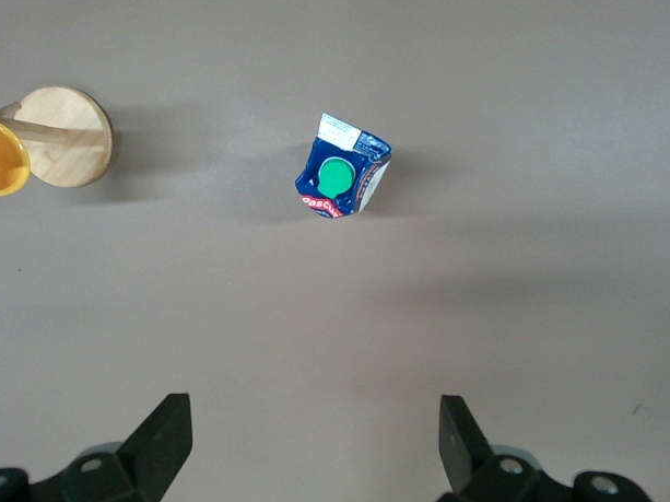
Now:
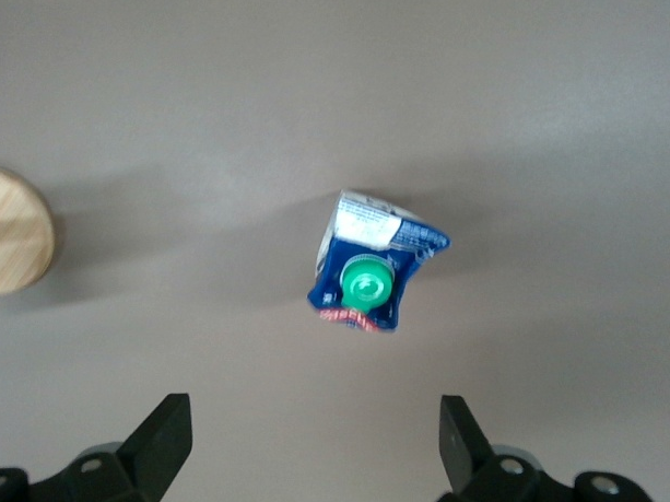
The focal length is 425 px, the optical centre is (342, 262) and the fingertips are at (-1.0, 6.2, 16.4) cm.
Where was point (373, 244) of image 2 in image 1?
[341, 147]
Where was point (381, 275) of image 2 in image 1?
[346, 171]
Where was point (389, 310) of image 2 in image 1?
[349, 197]
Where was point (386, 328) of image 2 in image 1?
[346, 213]
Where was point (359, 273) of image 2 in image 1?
[331, 169]
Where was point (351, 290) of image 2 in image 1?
[325, 180]
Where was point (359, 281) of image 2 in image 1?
[330, 174]
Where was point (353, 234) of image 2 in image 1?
[329, 138]
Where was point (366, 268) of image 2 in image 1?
[336, 166]
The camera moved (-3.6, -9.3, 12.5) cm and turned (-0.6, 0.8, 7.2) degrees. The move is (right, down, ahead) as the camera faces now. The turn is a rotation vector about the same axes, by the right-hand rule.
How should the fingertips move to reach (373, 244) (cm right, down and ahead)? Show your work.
In image 1: (341, 147)
Lens distortion: small
Corrected for the turn = (341, 147) rotated by (0.6, -0.8, -7.2) degrees = (320, 144)
Disparity in y = 144 - 244 = -100 px
Pixels from centre = 144 - 262 = -118 px
Depth = (focal length * move down - pixels from centre * move ahead) / disparity = (425 * (-9.3) - (-118) * 12.5) / (-100) = (-3952.5 - (-1475)) / (-100) = -2477.5 / (-100) = 24.8 cm
Right of the camera = (x - centre x) * depth / focal length = (373 - 342) * 24.8 / 425 = 1.8 cm
Down from the camera = (y - centre y) * depth / focal length = (244 - 262) * 24.8 / 425 = -1.1 cm
Offset = (right, down, depth) - fingertips = (1.8, -1.1, 24.8) - (-1.0, 6.2, 16.4) = (2.8, -7.3, 8.4) cm
Between the fingers? no
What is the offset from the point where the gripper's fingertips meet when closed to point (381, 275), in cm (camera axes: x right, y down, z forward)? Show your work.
In image 1: (346, 171)
Lens distortion: small
Corrected for the turn = (346, 171) rotated by (0.6, -0.8, -7.2) degrees = (328, 167)
Disparity in y = 167 - 275 = -108 px
Pixels from centre = 167 - 262 = -95 px
Depth = (focal length * move down - pixels from centre * move ahead) / disparity = (425 * (-9.3) - (-95) * 12.5) / (-108) = (-3952.5 - (-1187.5)) / (-108) = -2765 / (-108) = 25.6 cm
Right of the camera = (x - centre x) * depth / focal length = (381 - 342) * 25.6 / 425 = 2.3 cm
Down from the camera = (y - centre y) * depth / focal length = (275 - 262) * 25.6 / 425 = 0.8 cm
Offset = (right, down, depth) - fingertips = (2.3, 0.8, 25.6) - (-1.0, 6.2, 16.4) = (3.3, -5.4, 9.2) cm
Between the fingers? no
